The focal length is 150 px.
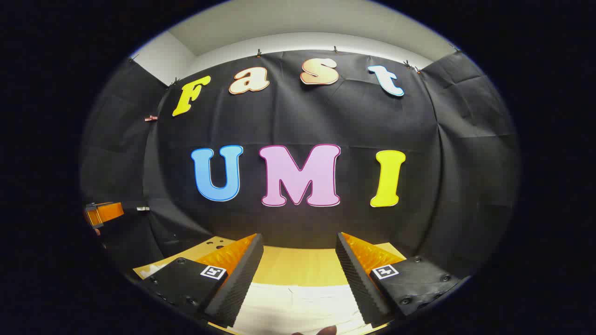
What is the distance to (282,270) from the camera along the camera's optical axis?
528 mm

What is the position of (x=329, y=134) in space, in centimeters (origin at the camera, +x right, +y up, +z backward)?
(13.3, 18.3, -63.0)

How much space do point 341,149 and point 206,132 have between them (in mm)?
681

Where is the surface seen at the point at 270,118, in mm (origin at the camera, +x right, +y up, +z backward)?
(-130, 275, -636)

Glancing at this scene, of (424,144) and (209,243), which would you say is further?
(209,243)

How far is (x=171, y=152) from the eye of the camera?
664 millimetres

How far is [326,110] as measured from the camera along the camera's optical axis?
2.055 feet

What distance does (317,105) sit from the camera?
2.059ft

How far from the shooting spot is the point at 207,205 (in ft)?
2.273

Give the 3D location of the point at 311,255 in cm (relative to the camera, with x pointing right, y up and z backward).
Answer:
(6.5, -49.3, -66.1)

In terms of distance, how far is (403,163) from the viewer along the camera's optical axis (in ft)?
2.014

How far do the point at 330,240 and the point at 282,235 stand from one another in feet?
0.820

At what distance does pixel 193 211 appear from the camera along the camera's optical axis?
699mm

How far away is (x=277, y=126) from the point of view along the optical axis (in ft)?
2.088

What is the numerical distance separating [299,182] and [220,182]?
0.392 m

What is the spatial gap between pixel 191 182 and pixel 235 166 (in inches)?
12.47

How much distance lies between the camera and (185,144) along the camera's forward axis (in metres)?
0.661

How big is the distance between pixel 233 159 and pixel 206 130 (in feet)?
0.814

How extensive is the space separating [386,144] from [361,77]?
0.440 m
